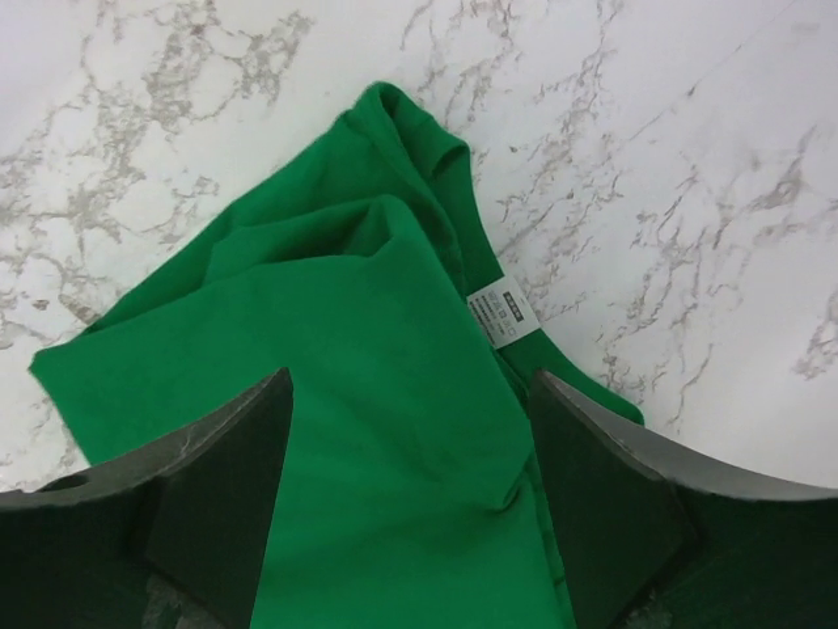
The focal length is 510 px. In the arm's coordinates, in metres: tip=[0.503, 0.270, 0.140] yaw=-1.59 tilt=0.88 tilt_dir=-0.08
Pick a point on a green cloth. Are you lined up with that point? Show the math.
Green cloth: pixel (335, 275)
Spot straight below the gripper: (400, 366)
Error right in the image ≈ -0.027 m
Error up in the image ≈ 0.037 m
Image right, in the arm's axes = (cos(yaw), sin(yaw)) = (cos(-1.59), sin(-1.59)) = (-0.019, -1.000)
Image up, in the arm's axes = (-sin(yaw), cos(yaw)) = (1.000, -0.019)
Move = error right × image right + error up × image up = -0.027 × (-0.019, -1.000) + 0.037 × (1.000, -0.019) = (0.038, 0.026) m
Target = tip + move = (0.503, 0.270) + (0.038, 0.026) = (0.541, 0.296) m
Length of the move = √(0.038² + 0.026²) = 0.046 m
Lined up (within 0.02 m)? 0.046 ≥ 0.02, so no
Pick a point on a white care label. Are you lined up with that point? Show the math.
White care label: pixel (499, 307)
Spot straight below the gripper: (400, 366)
Error right in the image ≈ 0.050 m
Error up in the image ≈ 0.026 m
Image right, in the arm's axes = (cos(yaw), sin(yaw)) = (cos(-1.59), sin(-1.59)) = (-0.019, -1.000)
Image up, in the arm's axes = (-sin(yaw), cos(yaw)) = (1.000, -0.019)
Move = error right × image right + error up × image up = 0.050 × (-0.019, -1.000) + 0.026 × (1.000, -0.019) = (0.025, -0.050) m
Target = tip + move = (0.503, 0.270) + (0.025, -0.050) = (0.528, 0.220) m
Length of the move = √(0.025² + (-0.050)²) = 0.056 m
Lined up (within 0.02 m)? 0.056 ≥ 0.02, so no
